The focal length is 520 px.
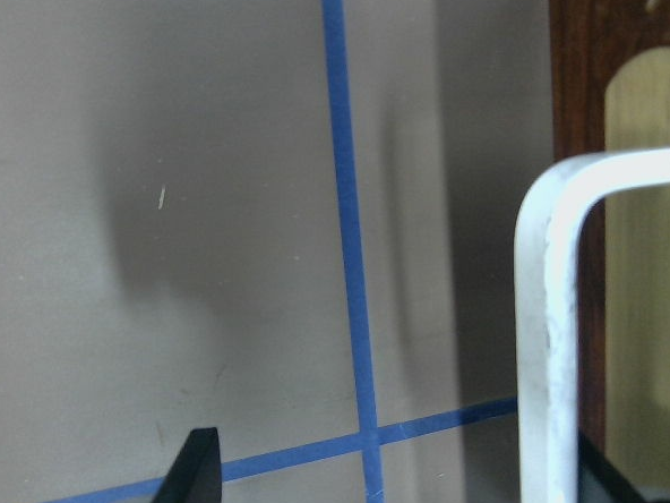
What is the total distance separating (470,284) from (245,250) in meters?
0.119

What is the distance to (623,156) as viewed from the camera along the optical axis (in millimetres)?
142

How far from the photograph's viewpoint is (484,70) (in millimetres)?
260

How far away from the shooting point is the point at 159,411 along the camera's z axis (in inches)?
9.42

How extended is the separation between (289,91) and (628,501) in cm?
19.4

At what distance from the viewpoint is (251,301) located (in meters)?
0.244

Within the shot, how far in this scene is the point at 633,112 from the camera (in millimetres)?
157

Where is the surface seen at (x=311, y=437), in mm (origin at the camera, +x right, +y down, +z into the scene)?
(-12, 93, 263)

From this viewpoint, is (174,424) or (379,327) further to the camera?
(379,327)

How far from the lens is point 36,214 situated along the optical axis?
213 millimetres

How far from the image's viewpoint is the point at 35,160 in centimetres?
21.0

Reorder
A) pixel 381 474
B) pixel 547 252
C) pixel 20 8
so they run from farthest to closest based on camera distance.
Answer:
pixel 381 474, pixel 20 8, pixel 547 252

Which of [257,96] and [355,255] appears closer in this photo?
[257,96]

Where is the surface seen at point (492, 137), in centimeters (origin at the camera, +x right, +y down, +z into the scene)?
(8.0, -5.8, 26.7)

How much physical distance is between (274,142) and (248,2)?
0.059m

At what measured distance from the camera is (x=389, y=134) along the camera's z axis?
25.1cm

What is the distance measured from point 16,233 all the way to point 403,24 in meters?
0.192

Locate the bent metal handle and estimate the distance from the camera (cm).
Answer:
(548, 315), 13.4 cm
